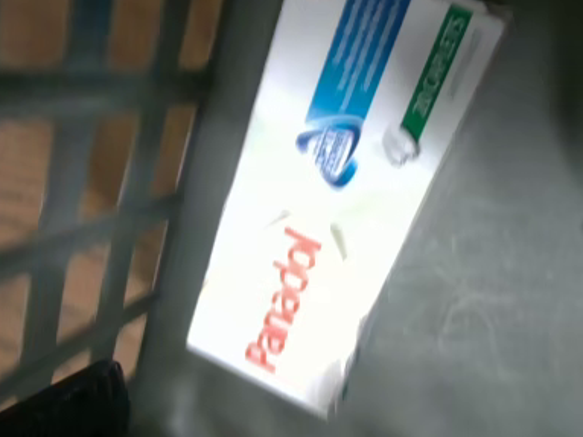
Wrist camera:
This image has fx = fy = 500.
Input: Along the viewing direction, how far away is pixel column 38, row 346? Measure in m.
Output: 0.126 meters.
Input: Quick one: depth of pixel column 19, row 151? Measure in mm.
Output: 97 millimeters from the camera.
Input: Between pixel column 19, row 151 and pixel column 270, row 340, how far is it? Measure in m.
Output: Just about 0.088 meters.
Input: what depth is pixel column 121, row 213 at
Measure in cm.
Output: Roughly 13.2 centimeters.
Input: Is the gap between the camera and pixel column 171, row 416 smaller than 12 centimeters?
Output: no
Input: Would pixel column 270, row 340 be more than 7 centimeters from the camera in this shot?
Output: yes
